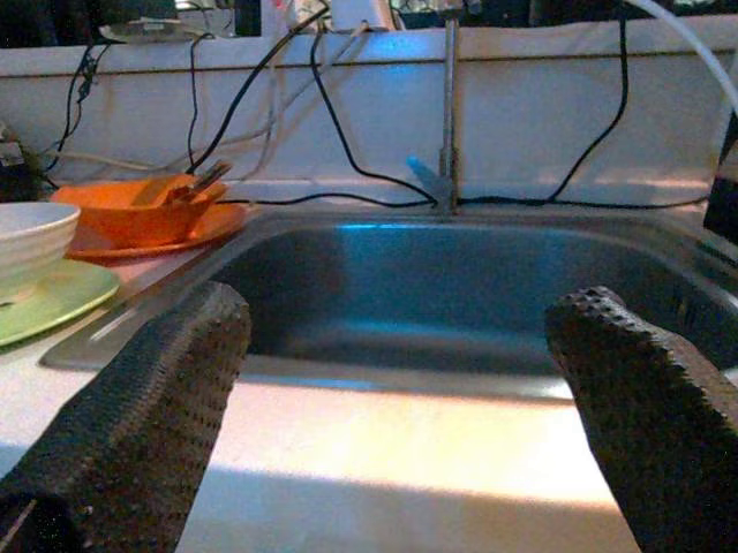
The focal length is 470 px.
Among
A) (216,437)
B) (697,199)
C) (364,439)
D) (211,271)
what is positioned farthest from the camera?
(697,199)

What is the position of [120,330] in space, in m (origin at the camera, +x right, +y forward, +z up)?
(-0.186, 0.346, -0.045)

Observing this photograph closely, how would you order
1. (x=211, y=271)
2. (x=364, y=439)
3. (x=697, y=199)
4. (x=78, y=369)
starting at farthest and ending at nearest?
(x=697, y=199)
(x=211, y=271)
(x=78, y=369)
(x=364, y=439)

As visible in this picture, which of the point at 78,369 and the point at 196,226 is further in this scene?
the point at 196,226

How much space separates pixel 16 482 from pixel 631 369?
0.09 meters

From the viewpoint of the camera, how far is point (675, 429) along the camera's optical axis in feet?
0.21

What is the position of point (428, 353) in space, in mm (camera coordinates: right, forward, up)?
(85, 647, -115)

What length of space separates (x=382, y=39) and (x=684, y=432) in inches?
25.11

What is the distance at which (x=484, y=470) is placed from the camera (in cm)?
21.1

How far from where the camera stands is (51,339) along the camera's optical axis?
13.21 inches

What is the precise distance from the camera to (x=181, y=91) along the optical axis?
68.5 cm

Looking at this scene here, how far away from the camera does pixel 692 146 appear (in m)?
0.61

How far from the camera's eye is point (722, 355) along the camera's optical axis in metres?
0.36

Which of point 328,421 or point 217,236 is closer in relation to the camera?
point 328,421

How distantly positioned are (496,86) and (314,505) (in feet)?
1.90

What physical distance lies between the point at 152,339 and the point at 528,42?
2.097 ft

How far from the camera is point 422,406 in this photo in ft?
0.84

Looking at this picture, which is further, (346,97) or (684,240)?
(346,97)

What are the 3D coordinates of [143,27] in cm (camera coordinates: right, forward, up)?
(-30.1, 61.9, 32.8)

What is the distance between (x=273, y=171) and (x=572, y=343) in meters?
0.68

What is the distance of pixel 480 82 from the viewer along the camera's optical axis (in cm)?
62.5

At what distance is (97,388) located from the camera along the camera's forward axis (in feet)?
0.21

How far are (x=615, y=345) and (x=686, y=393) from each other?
0.61 inches
